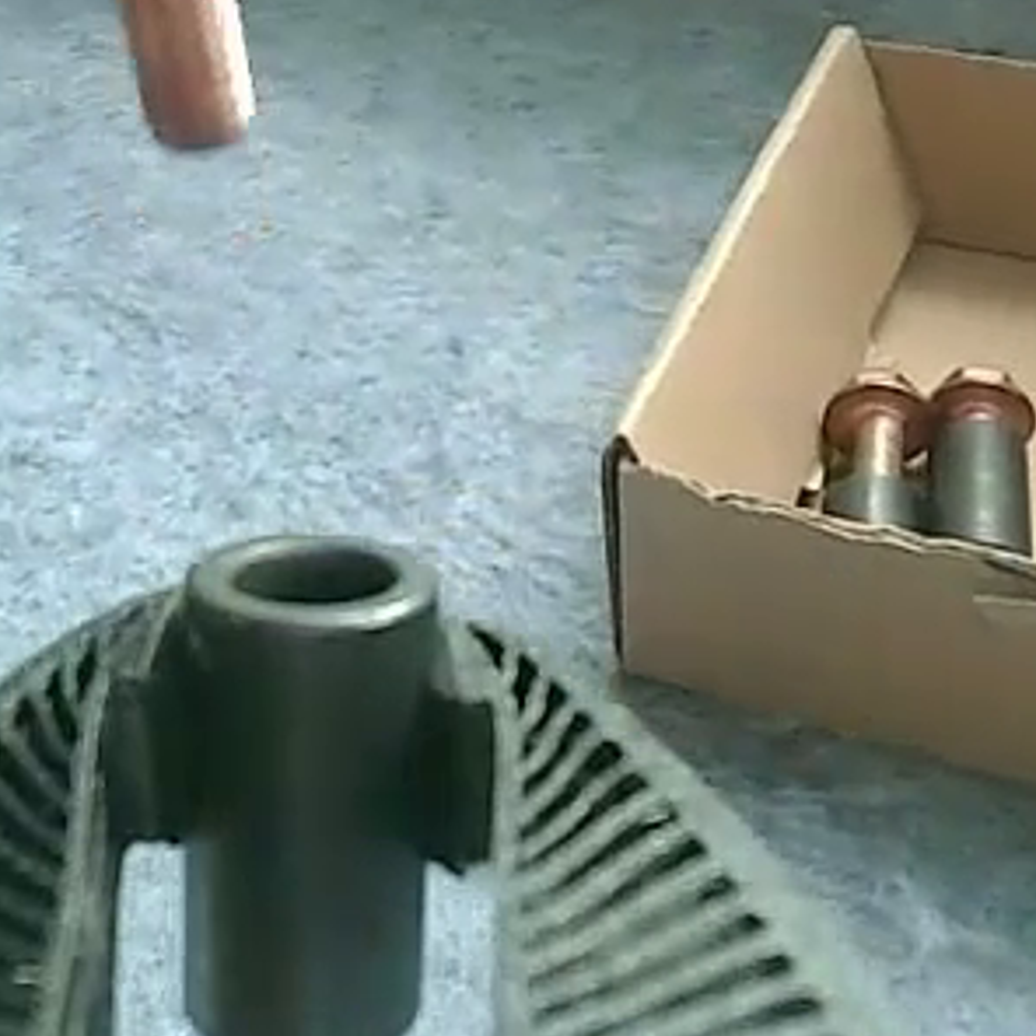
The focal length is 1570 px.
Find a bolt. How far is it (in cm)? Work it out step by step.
Position in the image: (876, 418)
Edges: (822, 442), (920, 449)
Size in the image = √((920 - 822)² + (449 - 442)²) = 98 px
Actual size ≈ 1.8 cm
Depth = focal length × actual size / size in the image = 1570 × 1.8 / 98 = 28.8 cm
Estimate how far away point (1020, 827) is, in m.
0.245
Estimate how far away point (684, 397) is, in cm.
26.4
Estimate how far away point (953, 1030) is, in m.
0.220
